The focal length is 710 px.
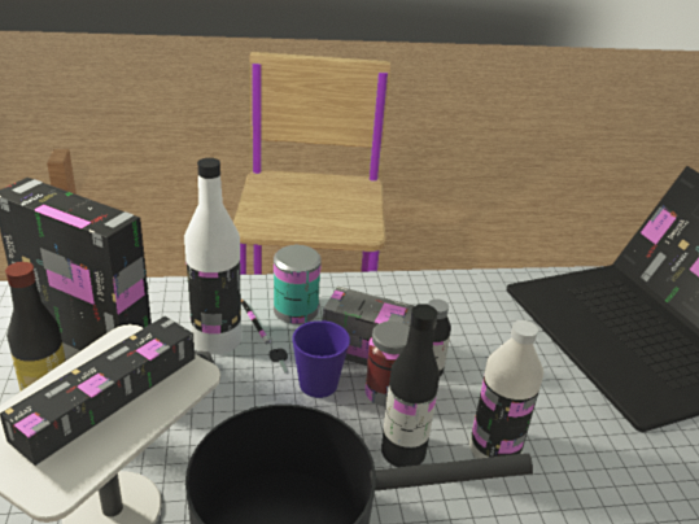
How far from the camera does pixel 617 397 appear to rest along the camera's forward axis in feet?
3.405

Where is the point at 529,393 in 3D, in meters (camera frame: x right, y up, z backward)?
(0.218, -0.159, -0.862)

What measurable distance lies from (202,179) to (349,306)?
0.931 ft

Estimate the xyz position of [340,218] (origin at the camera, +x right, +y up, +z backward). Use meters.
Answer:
(-0.027, 0.129, -2.105)

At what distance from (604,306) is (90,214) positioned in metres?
0.846

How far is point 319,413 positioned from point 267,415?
6.2cm

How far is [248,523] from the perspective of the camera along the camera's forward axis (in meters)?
0.834

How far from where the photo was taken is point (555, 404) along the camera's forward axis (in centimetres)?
103.6

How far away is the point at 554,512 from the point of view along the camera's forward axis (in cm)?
87.7

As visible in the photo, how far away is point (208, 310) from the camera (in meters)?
1.032

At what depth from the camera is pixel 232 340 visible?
3.540ft

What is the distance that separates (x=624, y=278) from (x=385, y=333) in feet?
1.876

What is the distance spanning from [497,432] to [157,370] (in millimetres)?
424

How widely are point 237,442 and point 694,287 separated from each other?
2.677ft

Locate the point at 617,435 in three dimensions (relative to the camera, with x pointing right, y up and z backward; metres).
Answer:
(0.374, -0.241, -0.992)

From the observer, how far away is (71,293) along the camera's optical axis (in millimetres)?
908

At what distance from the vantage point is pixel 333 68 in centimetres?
212.7

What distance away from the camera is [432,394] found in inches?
33.85
